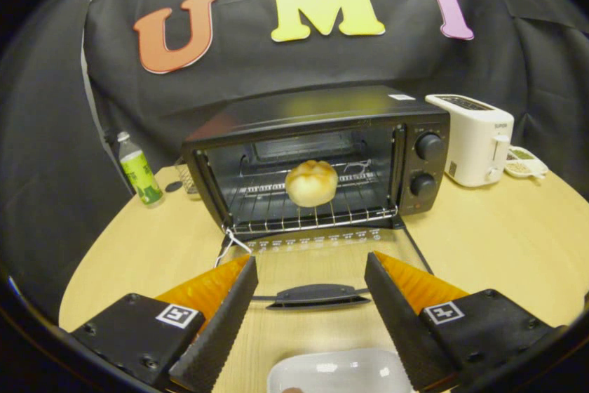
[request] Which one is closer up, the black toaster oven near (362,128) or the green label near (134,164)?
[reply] the black toaster oven
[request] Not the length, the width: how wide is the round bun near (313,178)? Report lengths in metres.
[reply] approximately 0.07 metres
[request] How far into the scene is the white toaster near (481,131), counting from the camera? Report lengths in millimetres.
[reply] approximately 302 millimetres
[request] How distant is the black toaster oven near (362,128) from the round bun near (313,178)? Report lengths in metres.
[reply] approximately 0.09 metres
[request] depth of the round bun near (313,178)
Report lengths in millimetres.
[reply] approximately 273 millimetres
